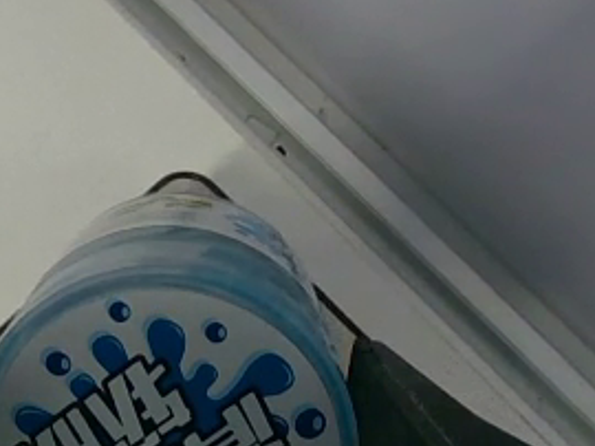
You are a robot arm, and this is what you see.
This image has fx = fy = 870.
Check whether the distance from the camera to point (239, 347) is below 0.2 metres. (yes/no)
Yes.
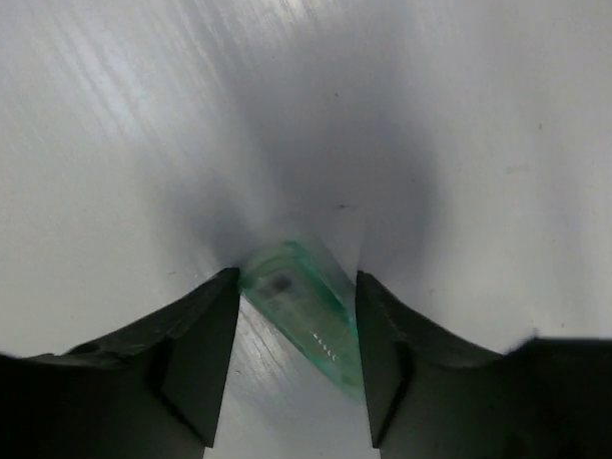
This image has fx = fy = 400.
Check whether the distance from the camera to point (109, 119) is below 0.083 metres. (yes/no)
No.
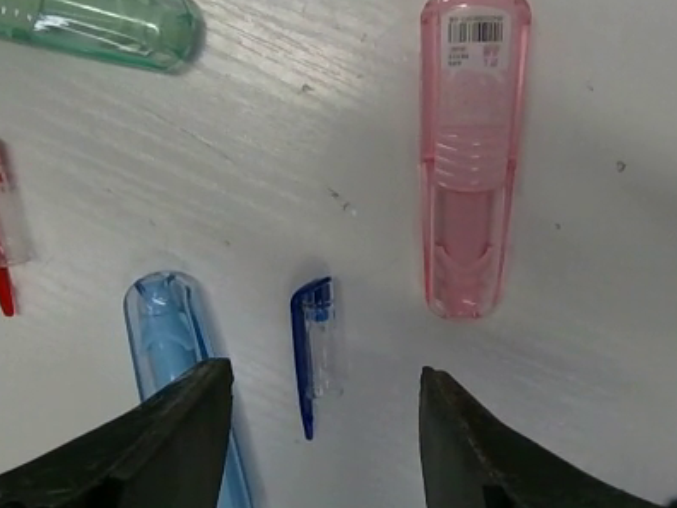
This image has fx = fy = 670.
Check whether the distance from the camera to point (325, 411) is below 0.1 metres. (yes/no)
No.
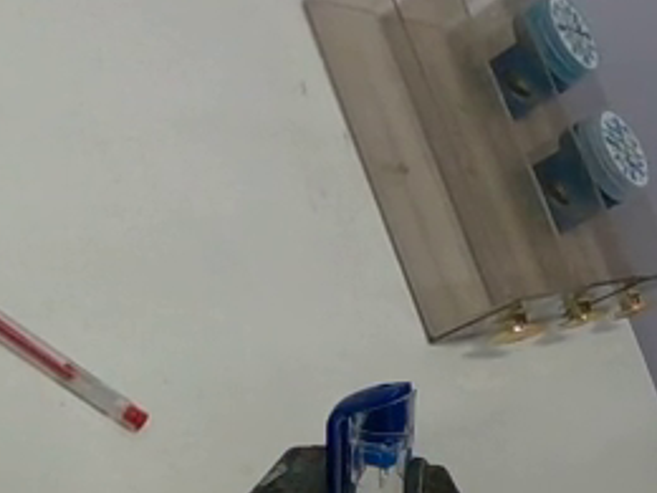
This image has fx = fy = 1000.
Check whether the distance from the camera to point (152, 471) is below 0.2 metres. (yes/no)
No.
